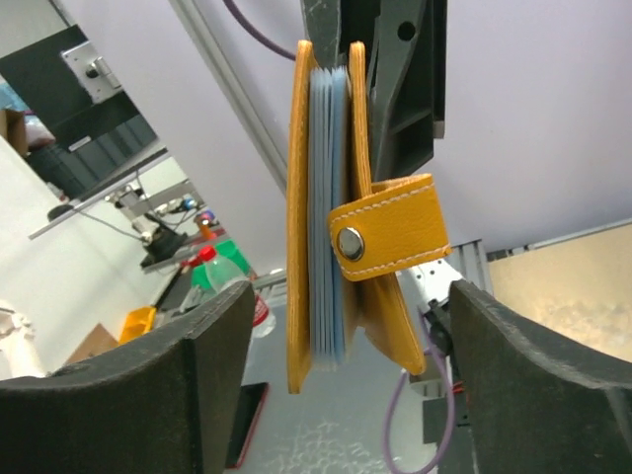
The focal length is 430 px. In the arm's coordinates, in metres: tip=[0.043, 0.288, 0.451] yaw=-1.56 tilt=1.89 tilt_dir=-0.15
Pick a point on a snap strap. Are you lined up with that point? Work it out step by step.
Snap strap: pixel (389, 239)
Where the gripper would land if lowered vertically: (350, 287)
Gap right in the image: about 0.023 m
Gap up in the image: about -0.022 m (measured in the arm's xy plane; from this camera angle, the point appears above the landing spot)
Image right, in the arm's axes = (cos(yaw), sin(yaw)) = (cos(-1.56), sin(-1.56)) = (0.011, -1.000)
Image up, in the arm's axes = (-sin(yaw), cos(yaw)) = (1.000, 0.011)
Move = gap right * image right + gap up * image up = 0.023 * (0.011, -1.000) + (-0.022) * (1.000, 0.011) = (-0.022, -0.023) m
Target = tip + move = (0.043, 0.288) + (-0.022, -0.023) = (0.021, 0.265) m
Length of the move = sqrt((-0.022)^2 + (-0.023)^2) = 0.032 m
Lined up (within 0.02 m)? 0.032 >= 0.02, so no
